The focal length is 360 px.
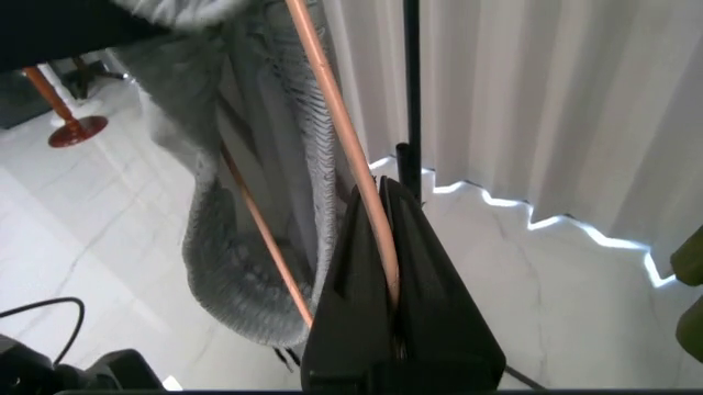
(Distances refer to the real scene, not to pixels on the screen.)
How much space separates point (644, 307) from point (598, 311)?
0.134m

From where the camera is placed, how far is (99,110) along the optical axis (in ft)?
8.742

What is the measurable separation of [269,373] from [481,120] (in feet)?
3.767

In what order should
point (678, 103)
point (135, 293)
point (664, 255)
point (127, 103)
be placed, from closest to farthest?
point (678, 103) < point (664, 255) < point (135, 293) < point (127, 103)

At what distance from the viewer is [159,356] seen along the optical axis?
1184 millimetres

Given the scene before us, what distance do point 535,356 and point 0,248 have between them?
7.766 feet

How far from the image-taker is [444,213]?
1.483 metres

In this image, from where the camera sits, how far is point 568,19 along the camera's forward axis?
36.42 inches

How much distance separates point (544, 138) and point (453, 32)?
47.0cm

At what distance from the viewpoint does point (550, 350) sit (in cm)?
103.4

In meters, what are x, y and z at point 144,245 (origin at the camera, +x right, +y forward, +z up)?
(-0.920, 1.572, -0.214)

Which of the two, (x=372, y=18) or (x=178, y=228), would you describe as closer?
(x=372, y=18)

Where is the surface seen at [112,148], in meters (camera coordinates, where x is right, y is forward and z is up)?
(-1.515, 2.234, 0.315)

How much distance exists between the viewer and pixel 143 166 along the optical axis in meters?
2.038

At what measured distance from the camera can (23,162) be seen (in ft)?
7.461

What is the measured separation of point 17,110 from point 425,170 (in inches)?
130.71

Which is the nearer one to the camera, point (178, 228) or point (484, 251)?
point (484, 251)

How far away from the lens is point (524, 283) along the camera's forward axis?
1.200 m

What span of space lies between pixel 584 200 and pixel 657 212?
20.4 centimetres

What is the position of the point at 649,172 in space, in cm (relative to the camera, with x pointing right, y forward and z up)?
(88.7, 102.1, 7.3)

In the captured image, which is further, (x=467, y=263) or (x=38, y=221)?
(x=38, y=221)

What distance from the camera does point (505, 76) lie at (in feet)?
3.708

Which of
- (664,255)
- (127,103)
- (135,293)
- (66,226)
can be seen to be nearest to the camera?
(664,255)
